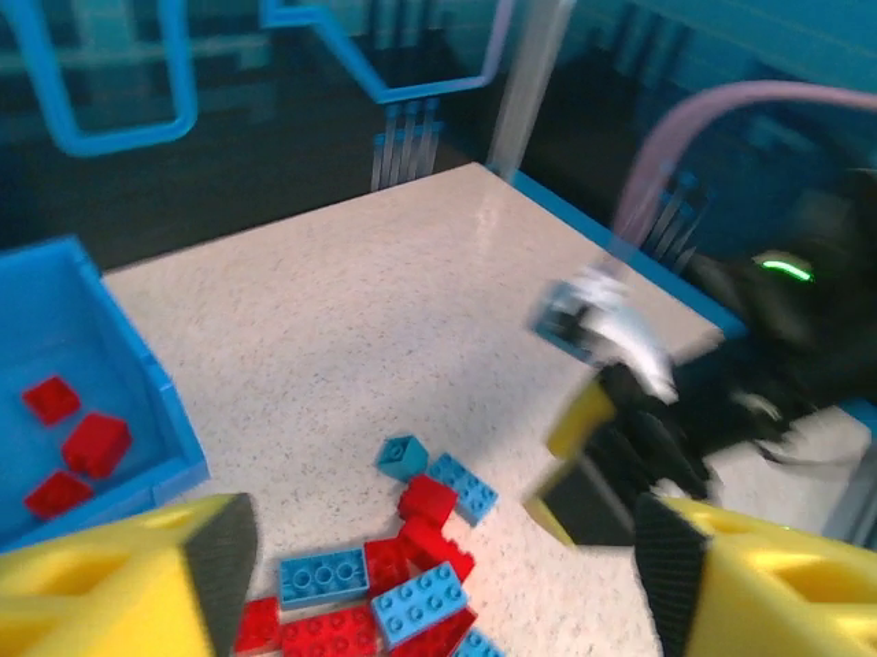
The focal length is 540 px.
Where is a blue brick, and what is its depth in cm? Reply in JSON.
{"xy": [428, 598], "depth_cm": 38.1}
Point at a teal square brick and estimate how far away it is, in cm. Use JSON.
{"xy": [403, 459], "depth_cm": 47.2}
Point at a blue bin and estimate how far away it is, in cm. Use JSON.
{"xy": [65, 329], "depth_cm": 50.6}
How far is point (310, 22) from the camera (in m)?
0.592
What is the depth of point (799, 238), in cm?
20.4
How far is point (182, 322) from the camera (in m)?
0.575
